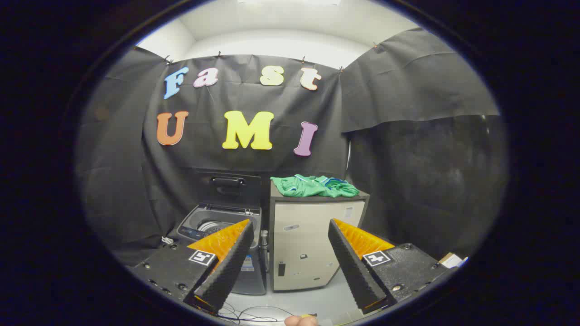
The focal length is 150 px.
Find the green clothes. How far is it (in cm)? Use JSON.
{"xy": [317, 185], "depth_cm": 55.9}
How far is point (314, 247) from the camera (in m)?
0.512
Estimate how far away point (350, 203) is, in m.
0.505
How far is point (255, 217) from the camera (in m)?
0.693
